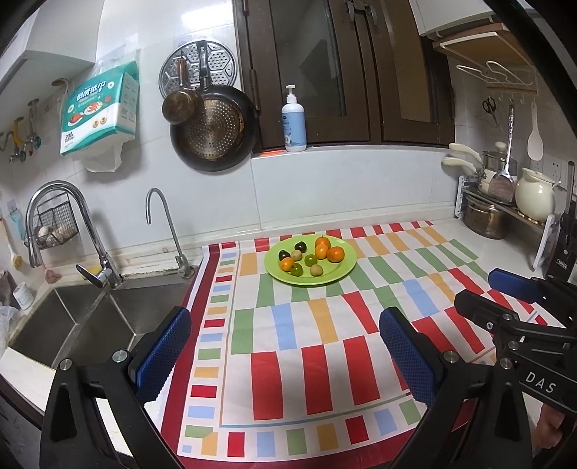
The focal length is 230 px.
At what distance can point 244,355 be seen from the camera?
1.047ft

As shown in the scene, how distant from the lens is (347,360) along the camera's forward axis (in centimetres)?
29.3

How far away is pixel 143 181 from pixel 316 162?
49.2 centimetres

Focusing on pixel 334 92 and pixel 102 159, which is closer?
pixel 102 159

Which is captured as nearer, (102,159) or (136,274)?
(102,159)

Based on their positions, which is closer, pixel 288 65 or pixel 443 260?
pixel 443 260

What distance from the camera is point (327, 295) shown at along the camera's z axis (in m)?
0.432

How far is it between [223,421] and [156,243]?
1.860 ft

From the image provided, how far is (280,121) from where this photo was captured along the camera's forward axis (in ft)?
1.940

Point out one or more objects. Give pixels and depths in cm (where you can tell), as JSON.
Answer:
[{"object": "green plate", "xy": [343, 267], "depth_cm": 49.0}, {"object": "steel sink", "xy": [84, 317]}, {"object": "pan", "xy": [214, 129], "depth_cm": 47.9}, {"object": "pump bottle", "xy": [294, 121], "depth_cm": 54.1}, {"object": "cream jug", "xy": [533, 200]}, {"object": "cloth", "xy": [325, 325], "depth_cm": 36.3}]

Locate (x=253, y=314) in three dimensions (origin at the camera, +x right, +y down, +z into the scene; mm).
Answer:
(-66, 149, 404)

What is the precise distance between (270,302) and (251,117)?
0.426 m

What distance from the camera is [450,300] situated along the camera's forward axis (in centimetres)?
35.6

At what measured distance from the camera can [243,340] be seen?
13.65 inches

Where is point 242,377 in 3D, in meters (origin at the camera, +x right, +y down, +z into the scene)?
(-0.067, 0.209, 0.282)

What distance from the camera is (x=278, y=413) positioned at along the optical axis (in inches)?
8.91

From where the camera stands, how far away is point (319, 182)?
2.019 ft

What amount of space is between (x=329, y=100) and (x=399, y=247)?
0.472 meters
